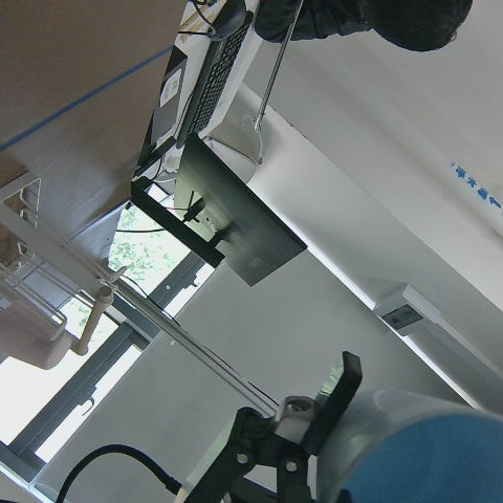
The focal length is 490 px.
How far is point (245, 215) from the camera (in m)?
1.016
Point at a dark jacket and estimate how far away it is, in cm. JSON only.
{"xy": [322, 18], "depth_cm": 123.4}
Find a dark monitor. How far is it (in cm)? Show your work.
Location: (224, 212)
Edge pixels: (179, 168), (278, 267)
Apparent size = √((278 - 179)² + (267 - 168)²) = 140 px
Physical size ≈ 31.0 cm
Depth = focal length × physical size / apparent size = 490 × 31.0 / 140 = 108.5 cm
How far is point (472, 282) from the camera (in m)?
2.363
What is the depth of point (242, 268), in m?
1.290
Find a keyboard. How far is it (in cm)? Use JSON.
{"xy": [222, 52], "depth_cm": 114.4}
